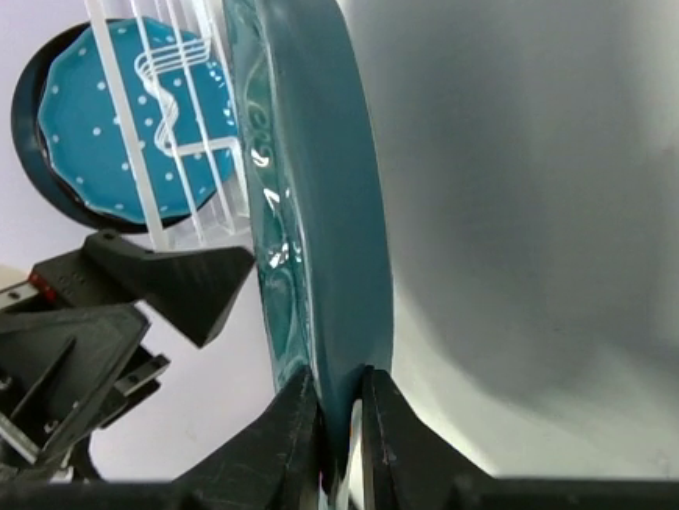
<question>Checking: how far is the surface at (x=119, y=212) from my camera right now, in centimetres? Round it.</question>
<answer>61</answer>
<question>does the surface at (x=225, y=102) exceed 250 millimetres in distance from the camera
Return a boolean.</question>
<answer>True</answer>
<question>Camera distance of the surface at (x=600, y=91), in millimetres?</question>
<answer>127</answer>
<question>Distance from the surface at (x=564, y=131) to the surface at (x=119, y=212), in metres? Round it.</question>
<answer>0.54</answer>
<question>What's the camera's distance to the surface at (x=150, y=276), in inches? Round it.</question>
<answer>15</answer>
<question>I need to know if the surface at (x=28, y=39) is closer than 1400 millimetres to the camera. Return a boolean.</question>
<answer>True</answer>
